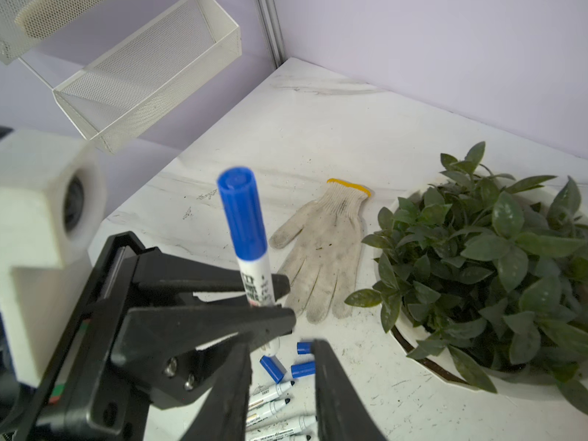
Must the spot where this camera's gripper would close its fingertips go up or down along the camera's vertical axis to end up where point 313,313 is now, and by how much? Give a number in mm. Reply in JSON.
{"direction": "down", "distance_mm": 72}

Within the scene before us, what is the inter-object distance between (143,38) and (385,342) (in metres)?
0.634

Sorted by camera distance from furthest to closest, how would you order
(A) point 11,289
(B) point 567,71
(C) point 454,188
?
1. (B) point 567,71
2. (C) point 454,188
3. (A) point 11,289

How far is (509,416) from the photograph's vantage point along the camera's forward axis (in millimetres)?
268

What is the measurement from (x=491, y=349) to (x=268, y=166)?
1.390 ft

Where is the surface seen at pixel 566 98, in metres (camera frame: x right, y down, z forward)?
(0.345, -0.146, 0.334)

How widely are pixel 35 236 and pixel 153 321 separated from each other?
0.191ft

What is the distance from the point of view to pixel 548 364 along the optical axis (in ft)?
0.526

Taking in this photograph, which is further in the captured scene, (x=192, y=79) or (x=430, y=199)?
(x=192, y=79)

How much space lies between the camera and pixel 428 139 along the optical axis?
1.444ft

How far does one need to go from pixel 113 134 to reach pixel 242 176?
1.466 ft

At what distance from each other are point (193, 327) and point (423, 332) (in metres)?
0.165

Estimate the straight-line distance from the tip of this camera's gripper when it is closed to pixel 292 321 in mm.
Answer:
35

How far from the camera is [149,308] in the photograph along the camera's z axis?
0.109 metres

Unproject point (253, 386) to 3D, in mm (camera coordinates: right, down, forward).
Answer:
(-55, 205, 331)

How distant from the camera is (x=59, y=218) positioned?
0.064 m

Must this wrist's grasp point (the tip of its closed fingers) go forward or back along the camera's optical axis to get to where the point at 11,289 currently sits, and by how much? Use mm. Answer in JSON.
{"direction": "back", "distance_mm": 27}

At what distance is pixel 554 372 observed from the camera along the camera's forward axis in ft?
0.512

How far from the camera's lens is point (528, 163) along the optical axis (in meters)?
0.379

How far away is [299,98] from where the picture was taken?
581 millimetres

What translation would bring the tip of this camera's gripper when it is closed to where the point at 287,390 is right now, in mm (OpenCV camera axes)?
(-3, 152, 223)

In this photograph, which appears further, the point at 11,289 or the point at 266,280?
the point at 266,280

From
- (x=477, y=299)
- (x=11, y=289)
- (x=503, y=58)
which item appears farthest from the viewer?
(x=503, y=58)

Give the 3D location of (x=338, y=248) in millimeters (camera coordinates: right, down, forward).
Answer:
(66, 39, 381)

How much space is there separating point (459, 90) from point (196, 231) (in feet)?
1.689

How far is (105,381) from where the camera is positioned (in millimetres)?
93
